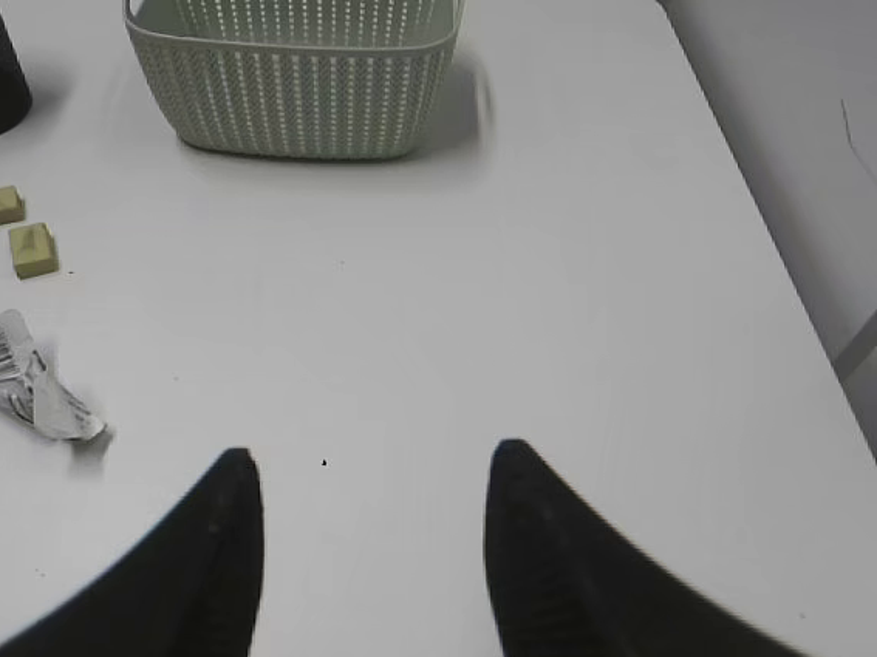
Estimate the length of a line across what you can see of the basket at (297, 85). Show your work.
True size ~ 18.1 cm
Edges: (147, 80), (441, 80)
Size in the image = 441 - 147 = 294 px
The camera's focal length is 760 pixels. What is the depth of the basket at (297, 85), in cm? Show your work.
Distance from the camera = focal length * true size / size in the image = 760 * 18.1 / 294 = 46.8 cm
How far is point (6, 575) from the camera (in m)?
0.336
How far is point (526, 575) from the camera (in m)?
0.098
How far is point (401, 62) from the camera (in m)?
0.443
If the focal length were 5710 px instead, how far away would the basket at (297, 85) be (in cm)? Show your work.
Distance from the camera = focal length * true size / size in the image = 5710 * 18.1 / 294 = 351.5 cm
